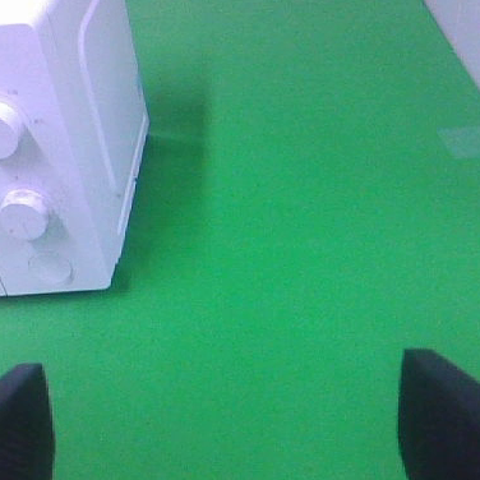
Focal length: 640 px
the round button at column 23, row 216 distance to camera - 48 centimeters
sideways offset of the round button at column 23, row 216 from fingertips - 13 centimeters to the left
